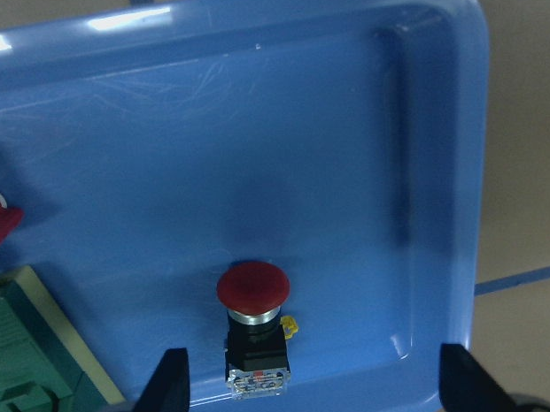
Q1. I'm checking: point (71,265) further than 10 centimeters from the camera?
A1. yes

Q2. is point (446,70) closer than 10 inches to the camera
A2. yes

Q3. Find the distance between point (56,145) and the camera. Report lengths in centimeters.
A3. about 18.4 centimeters

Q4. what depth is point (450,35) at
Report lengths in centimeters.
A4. about 16.3 centimeters

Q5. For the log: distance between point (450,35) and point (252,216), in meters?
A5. about 0.121 meters

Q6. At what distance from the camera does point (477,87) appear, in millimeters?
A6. about 170 millimeters

